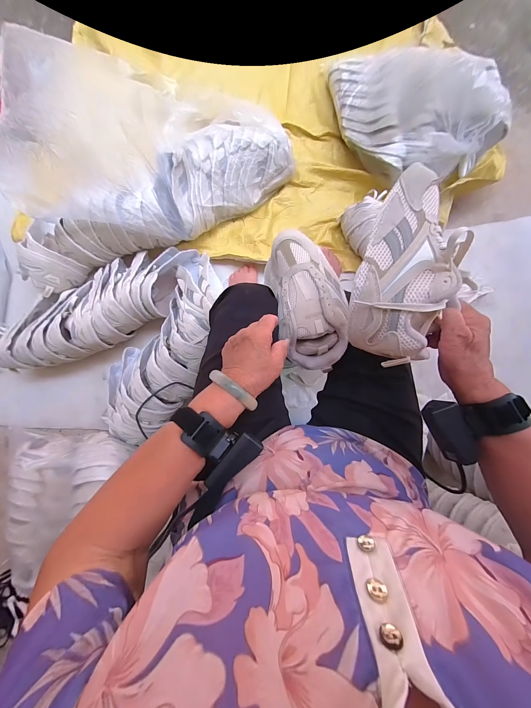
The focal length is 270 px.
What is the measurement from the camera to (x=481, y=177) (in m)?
0.87

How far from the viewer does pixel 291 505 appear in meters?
0.23

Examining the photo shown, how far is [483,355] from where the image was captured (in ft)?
0.96

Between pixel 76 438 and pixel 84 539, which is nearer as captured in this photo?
pixel 84 539

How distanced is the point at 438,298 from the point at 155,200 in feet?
2.32

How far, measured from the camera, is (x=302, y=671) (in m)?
0.14

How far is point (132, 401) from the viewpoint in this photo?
647 millimetres

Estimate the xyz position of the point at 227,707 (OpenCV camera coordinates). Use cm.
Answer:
(-1.8, 17.1, 12.9)

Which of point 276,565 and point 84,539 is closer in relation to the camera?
point 276,565

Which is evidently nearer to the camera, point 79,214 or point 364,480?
point 364,480

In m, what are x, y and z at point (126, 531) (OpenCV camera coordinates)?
(-0.119, 0.152, 0.228)

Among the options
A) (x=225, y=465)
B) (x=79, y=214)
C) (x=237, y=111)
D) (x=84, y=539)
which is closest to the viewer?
(x=84, y=539)

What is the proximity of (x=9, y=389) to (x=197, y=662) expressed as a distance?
3.059 ft

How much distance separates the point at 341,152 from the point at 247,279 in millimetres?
576

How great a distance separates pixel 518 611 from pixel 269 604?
162 mm

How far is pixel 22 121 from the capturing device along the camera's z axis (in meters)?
0.62

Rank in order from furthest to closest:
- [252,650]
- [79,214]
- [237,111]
[237,111] > [79,214] > [252,650]

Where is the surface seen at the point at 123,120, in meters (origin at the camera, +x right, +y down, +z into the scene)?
(-0.364, -0.599, 0.682)

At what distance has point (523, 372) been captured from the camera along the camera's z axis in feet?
3.74

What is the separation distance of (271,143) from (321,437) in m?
0.83

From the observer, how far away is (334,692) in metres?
0.13

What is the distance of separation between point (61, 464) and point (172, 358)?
36.2 centimetres

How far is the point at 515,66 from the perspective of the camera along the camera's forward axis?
3.530 ft
